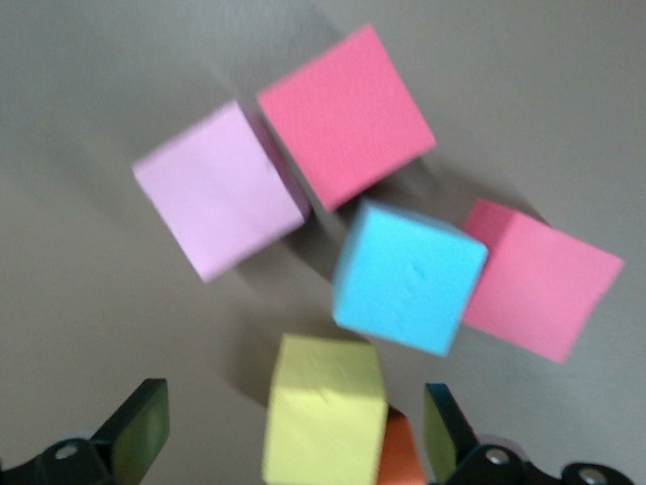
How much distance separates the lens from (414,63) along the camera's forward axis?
0.804 ft

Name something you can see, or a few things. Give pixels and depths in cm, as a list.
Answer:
- yellow block (326, 427): 22.6 cm
- blue block (410, 279): 20.8 cm

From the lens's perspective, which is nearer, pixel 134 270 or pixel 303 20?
pixel 303 20

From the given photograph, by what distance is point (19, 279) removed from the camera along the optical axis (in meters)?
0.276

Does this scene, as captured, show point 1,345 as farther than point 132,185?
Yes

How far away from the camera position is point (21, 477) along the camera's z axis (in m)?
0.102

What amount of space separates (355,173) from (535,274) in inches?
3.95

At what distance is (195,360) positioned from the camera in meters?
0.287

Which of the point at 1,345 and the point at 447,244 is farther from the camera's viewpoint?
the point at 1,345

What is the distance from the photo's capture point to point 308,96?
0.192 meters

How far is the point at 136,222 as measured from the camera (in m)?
0.267

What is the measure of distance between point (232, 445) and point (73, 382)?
0.116 m

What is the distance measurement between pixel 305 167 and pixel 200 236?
2.37 inches

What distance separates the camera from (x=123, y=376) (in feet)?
0.953

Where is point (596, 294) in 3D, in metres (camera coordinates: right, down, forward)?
(0.133, 0.025, 0.210)

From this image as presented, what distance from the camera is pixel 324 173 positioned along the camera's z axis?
0.653 feet

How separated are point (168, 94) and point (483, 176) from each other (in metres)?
0.191

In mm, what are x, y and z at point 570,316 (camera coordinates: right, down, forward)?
(122, 36, 213)
